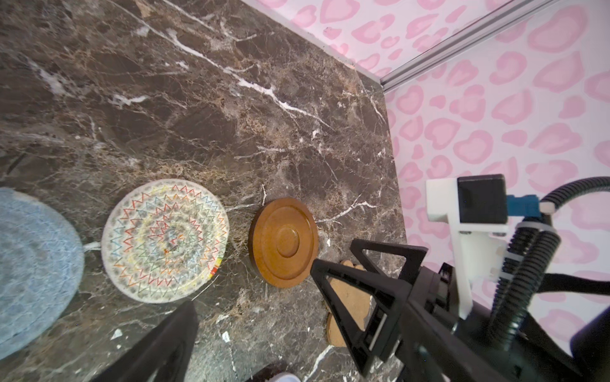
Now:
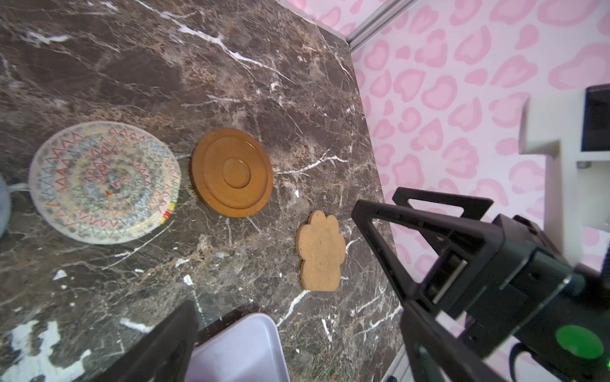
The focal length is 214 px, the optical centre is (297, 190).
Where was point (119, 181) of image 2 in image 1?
[176, 238]
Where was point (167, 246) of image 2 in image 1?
[210, 301]
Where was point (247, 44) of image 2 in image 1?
[295, 94]
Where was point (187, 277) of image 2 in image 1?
[225, 334]
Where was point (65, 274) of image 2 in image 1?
[121, 333]
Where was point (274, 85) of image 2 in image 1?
[315, 133]
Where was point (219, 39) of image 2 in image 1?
[271, 90]
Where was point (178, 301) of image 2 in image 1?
[215, 360]
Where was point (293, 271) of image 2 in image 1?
[320, 325]
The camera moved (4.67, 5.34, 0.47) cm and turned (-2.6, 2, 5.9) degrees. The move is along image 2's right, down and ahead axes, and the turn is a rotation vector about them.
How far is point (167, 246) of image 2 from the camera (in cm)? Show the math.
Match in image 1: (210, 301)
Lens distortion: small, but non-square pixels can throw off triangulation
Depth ≈ 21.9 cm
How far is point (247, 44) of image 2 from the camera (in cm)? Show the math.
Match in image 1: (295, 94)
Lens distortion: small, but non-square pixels can throw off triangulation
Depth ≈ 33.7 cm
